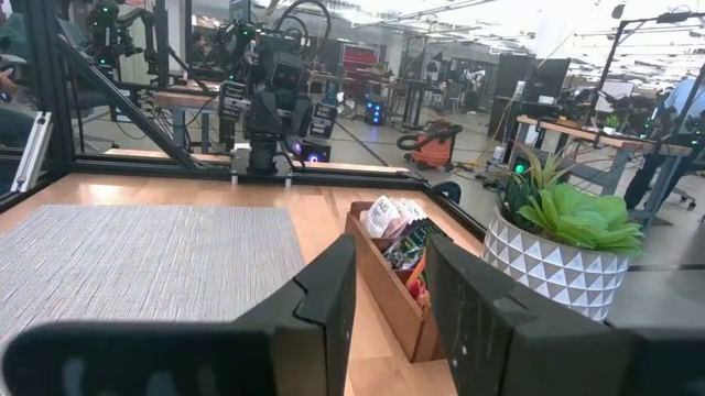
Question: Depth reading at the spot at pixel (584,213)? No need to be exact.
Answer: Around 13 in.

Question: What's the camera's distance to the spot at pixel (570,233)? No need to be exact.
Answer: Around 13 in.

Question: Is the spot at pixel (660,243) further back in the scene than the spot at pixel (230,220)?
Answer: Yes.

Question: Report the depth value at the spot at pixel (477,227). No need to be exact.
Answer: Around 25 in.

